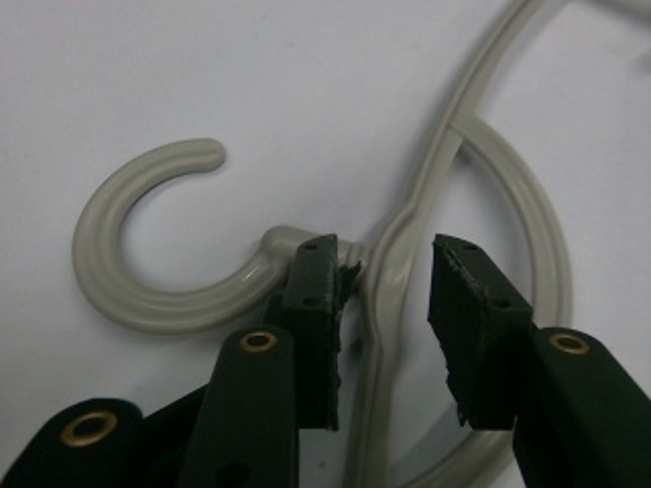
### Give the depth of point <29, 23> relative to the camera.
~7.5 inches

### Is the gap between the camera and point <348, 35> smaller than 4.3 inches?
nope

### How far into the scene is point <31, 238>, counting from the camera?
~5.7 inches

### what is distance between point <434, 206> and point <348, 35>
~3.4 inches

